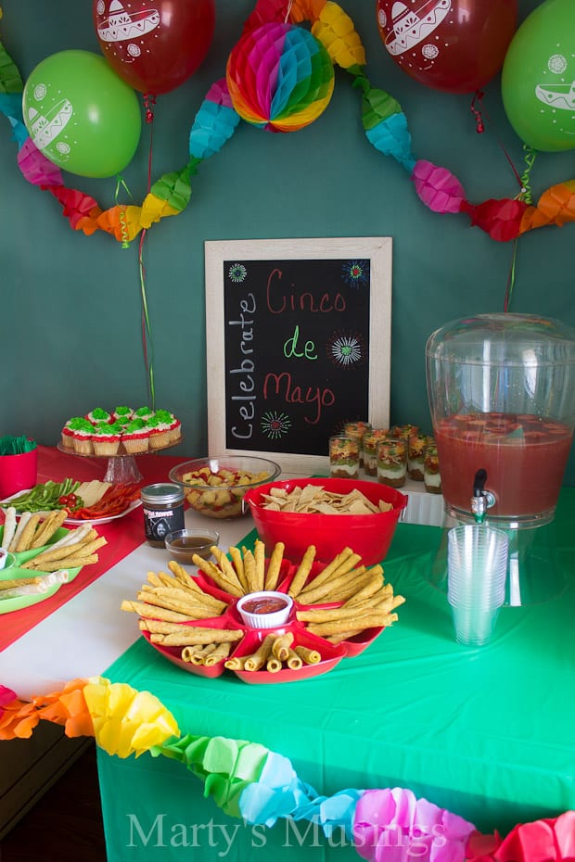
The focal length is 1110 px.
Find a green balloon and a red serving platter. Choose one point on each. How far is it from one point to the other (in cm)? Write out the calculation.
Green balloon: at (82, 114), depth ≈ 218.5 cm
Red serving platter: at (259, 634), depth ≈ 160.5 cm
Gap across the image ≈ 98.8 cm
Depth gap = 218.5 - 160.5 = 58.0 cm
Distance = √(gap across the image² + depth gap²) = √(98.8² + 58.0²) = 114.6 cm
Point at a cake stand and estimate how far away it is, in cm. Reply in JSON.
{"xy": [121, 462], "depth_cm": 231.4}
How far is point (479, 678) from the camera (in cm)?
157.3
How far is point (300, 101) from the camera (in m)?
2.069
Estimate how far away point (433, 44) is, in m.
1.918
